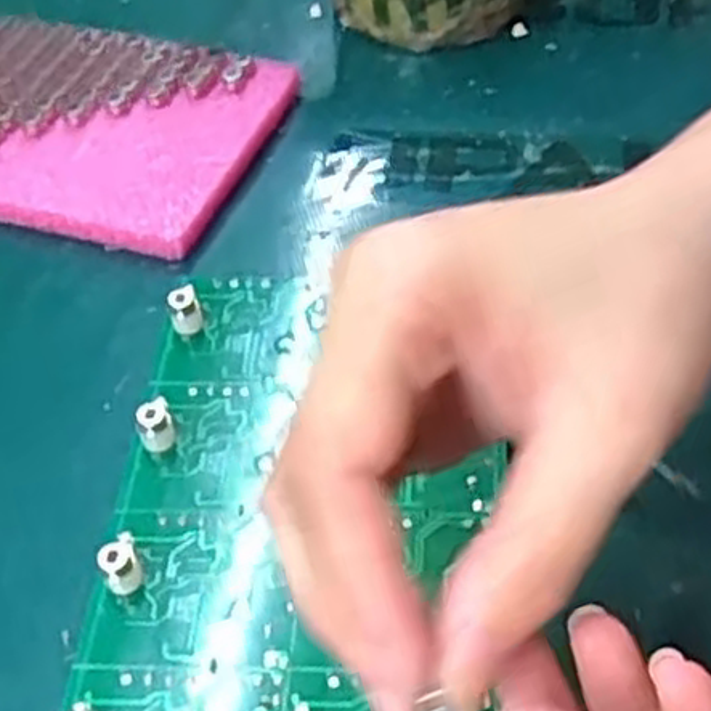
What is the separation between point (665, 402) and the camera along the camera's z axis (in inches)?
7.79

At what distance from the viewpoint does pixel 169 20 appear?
49.9 cm

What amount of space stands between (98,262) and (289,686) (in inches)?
7.11

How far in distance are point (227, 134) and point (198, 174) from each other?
2.5 cm

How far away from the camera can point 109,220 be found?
0.385 metres

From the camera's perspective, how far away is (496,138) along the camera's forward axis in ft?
1.348

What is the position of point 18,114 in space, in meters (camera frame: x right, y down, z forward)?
(-0.126, -0.091, 0.423)

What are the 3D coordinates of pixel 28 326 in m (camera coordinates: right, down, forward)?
(-0.109, -0.010, 0.376)

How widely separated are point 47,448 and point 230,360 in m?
0.060

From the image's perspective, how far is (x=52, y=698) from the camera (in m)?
0.280

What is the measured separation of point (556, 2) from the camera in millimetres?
468

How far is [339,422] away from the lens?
0.619 ft

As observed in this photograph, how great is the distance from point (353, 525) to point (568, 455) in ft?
0.134

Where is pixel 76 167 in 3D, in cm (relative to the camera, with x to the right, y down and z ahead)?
(-10.0, -6.8, 40.4)

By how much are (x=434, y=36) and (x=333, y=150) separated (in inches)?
2.98

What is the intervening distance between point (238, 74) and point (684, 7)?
191mm

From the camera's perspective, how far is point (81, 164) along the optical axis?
405 millimetres

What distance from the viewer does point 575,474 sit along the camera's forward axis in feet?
0.629
